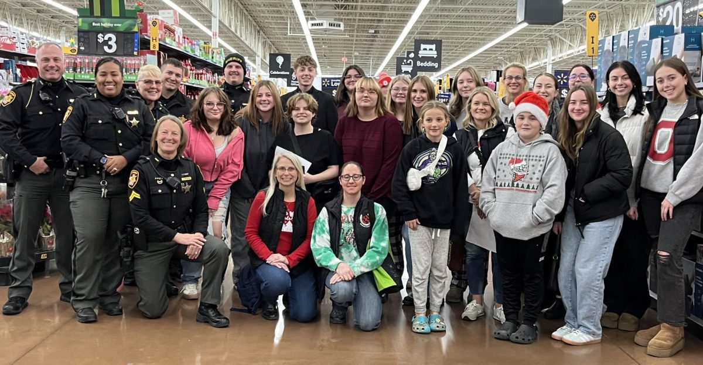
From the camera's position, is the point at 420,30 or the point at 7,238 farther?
the point at 420,30

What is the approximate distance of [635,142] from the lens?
11.3 ft

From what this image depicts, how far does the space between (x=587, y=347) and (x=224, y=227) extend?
3.02 metres

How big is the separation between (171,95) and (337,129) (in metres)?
1.66

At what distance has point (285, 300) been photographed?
4191mm

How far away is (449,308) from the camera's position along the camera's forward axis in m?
4.10

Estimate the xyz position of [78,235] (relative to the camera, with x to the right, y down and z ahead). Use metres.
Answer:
(-1.76, 0.34, 3.64)

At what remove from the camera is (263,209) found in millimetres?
3754

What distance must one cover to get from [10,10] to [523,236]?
78.1ft

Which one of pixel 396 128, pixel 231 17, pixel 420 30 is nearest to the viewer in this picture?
pixel 396 128

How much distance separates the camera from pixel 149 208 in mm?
3627

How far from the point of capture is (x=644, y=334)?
135 inches

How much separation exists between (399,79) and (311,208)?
4.14ft

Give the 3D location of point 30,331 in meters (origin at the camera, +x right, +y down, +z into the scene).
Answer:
(-1.96, 0.91, 3.45)

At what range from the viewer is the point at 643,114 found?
3486 mm

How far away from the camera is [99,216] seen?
12.0 ft

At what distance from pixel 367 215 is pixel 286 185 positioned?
58 centimetres

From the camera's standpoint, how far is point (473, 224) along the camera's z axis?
3.88 meters

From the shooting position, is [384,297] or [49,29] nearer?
[384,297]

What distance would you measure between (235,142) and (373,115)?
1.02 metres

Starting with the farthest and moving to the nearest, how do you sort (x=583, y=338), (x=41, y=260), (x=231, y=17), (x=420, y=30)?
(x=420, y=30) → (x=231, y=17) → (x=41, y=260) → (x=583, y=338)

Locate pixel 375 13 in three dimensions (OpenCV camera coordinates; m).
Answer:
(0.92, -6.36, 21.31)
